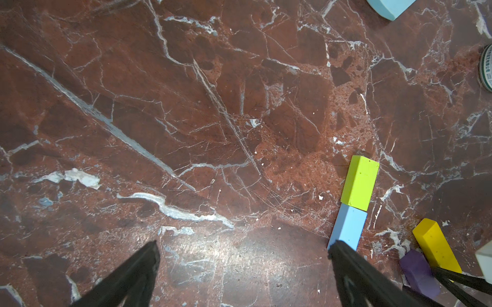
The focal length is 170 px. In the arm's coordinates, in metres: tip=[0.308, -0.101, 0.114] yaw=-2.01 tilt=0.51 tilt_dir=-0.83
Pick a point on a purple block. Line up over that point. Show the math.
Purple block: pixel (414, 264)
Spot straight below the gripper: (226, 200)
Offset right in the picture ≈ 0.255 m
Offset up in the picture ≈ -0.093 m
Picture right, in the arm's axes = (cos(yaw), sin(yaw)) = (cos(-2.01), sin(-2.01)) = (-0.425, -0.905)
Picture up, in the arm's axes = (-sin(yaw), cos(yaw)) = (0.905, -0.425)
Move = offset right × picture right + offset up × picture up = 0.255 × (-0.425, -0.905) + (-0.093) × (0.905, -0.425) = (-0.193, -0.191) m
New position = tip + move = (0.308, -0.101) + (-0.193, -0.191) = (0.115, -0.292) m
Distance to move = √((-0.193)² + (-0.191)²) = 0.272 m
Lined up before moving (within 0.02 m)? 0.272 ≥ 0.02, so no
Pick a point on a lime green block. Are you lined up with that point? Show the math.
Lime green block: pixel (364, 167)
Spot straight below the gripper: (226, 200)
Offset right in the picture ≈ 0.171 m
Offset up in the picture ≈ 0.033 m
Picture right, in the arm's axes = (cos(yaw), sin(yaw)) = (cos(-2.01), sin(-2.01)) = (-0.425, -0.905)
Picture up, in the arm's axes = (-sin(yaw), cos(yaw)) = (0.905, -0.425)
Move = offset right × picture right + offset up × picture up = 0.171 × (-0.425, -0.905) + 0.033 × (0.905, -0.425) = (-0.043, -0.169) m
New position = tip + move = (0.308, -0.101) + (-0.043, -0.169) = (0.265, -0.270) m
Distance to move = √((-0.043)² + (-0.169)²) = 0.174 m
Lined up (within 0.02 m)? 0.174 ≥ 0.02, so no
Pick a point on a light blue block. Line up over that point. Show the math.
Light blue block: pixel (351, 218)
Spot straight below the gripper: (226, 200)
Offset right in the picture ≈ 0.152 m
Offset up in the picture ≈ -0.026 m
Picture right, in the arm's axes = (cos(yaw), sin(yaw)) = (cos(-2.01), sin(-2.01)) = (-0.425, -0.905)
Picture up, in the arm's axes = (-sin(yaw), cos(yaw)) = (0.905, -0.425)
Move = offset right × picture right + offset up × picture up = 0.152 × (-0.425, -0.905) + (-0.026) × (0.905, -0.425) = (-0.088, -0.127) m
New position = tip + move = (0.308, -0.101) + (-0.088, -0.127) = (0.220, -0.228) m
Distance to move = √((-0.088)² + (-0.127)²) = 0.155 m
Lined up before moving (within 0.02 m)? 0.155 ≥ 0.02, so no
